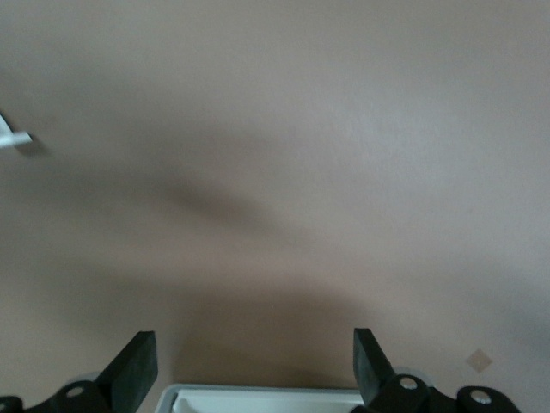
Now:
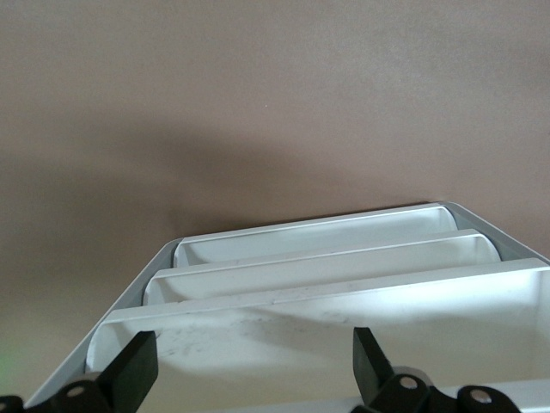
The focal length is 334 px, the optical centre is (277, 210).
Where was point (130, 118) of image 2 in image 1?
[162, 292]
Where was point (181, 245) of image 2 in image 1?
[179, 400]
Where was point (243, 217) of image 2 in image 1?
[233, 377]
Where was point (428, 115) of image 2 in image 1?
[386, 336]
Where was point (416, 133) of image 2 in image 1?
hidden
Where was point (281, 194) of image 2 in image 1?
[267, 366]
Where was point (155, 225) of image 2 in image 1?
[157, 371]
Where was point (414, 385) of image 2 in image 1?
on the gripper
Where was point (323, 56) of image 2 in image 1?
[322, 284]
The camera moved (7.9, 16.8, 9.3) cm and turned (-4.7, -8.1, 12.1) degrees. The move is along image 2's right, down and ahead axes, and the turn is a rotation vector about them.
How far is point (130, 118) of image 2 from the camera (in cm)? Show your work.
In image 1: (162, 292)
Lens distortion: small
With the camera's turn undone = (162, 292) rotated by (4.7, 8.1, -12.1) degrees = (230, 278)
Parallax in y = 278 − 118 = 160 px
Pixels from centre = 278 − 210 = 68 px
Depth = (focal length × move down − pixels from centre × move ahead) ÷ parallax = (334 × 16.8 − 68 × 9.3) ÷ 160 = (5611.2 − 632.4) ÷ 160 = 4978.8 ÷ 160 = 31.1 cm
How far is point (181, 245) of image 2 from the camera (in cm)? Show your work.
In image 1: (179, 400)
Lens distortion: small
With the camera's turn undone = (179, 400) rotated by (4.7, 8.1, -12.1) degrees = (267, 372)
Parallax in y = 372 − 245 = 127 px
Pixels from centre = 372 − 210 = 162 px
Depth = (focal length × move down − pixels from centre × move ahead) ÷ parallax = (334 × 16.8 − 162 × 9.3) ÷ 127 = (5611.2 − 1506.6) ÷ 127 = 4104.6 ÷ 127 = 32.3 cm
